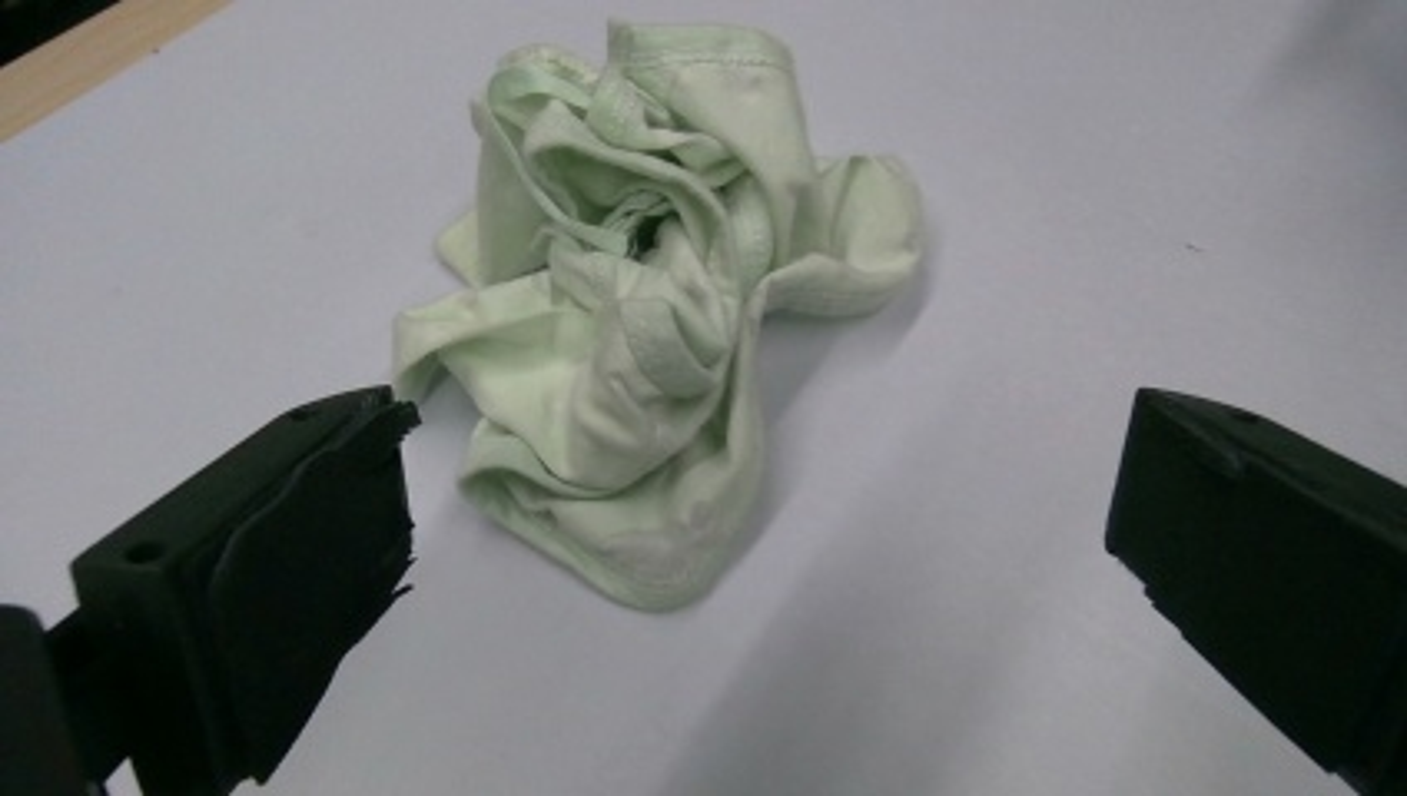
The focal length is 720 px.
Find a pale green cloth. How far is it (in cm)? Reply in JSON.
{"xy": [665, 223], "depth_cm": 17.2}
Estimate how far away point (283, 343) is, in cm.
21.4
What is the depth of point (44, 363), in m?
0.217
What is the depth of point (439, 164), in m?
0.245
